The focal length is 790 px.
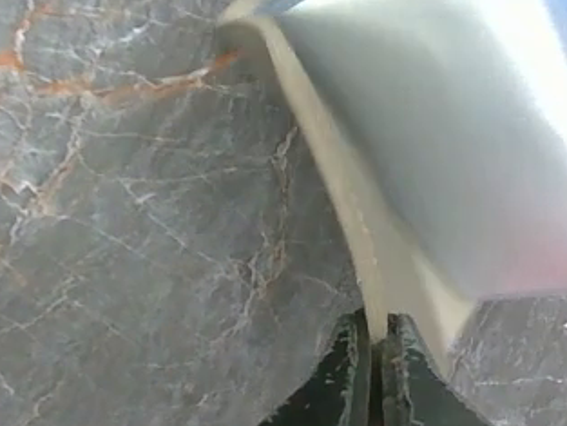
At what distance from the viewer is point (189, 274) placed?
0.205 meters

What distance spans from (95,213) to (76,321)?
2.8 cm

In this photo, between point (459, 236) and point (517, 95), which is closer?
point (517, 95)

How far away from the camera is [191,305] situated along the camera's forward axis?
0.683ft

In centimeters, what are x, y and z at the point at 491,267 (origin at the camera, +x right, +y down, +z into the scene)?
(5.1, 1.3, 18.7)

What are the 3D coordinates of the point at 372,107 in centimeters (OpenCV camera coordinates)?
(2.0, -2.3, 17.3)

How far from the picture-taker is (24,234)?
0.615ft

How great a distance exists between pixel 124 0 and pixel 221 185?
0.165ft

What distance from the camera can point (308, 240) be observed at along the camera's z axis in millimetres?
214

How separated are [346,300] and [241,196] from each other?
0.084 m

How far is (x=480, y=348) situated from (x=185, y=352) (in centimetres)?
9.7

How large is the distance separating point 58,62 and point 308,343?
0.104m

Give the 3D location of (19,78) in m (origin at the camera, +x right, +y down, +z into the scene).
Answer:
(-0.056, -0.029, 0.176)

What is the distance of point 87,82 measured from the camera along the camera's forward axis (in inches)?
7.10

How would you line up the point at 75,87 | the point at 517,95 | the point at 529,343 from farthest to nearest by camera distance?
the point at 529,343, the point at 75,87, the point at 517,95

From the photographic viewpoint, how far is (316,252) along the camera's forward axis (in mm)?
216

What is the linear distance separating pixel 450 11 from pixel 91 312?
11.3 cm

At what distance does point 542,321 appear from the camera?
25.4cm

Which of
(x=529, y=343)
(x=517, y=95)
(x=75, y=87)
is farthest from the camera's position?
(x=529, y=343)

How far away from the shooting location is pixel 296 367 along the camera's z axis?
0.094m

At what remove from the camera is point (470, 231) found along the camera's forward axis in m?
0.183

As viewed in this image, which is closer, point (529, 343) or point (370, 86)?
point (370, 86)

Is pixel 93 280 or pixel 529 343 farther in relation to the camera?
pixel 529 343
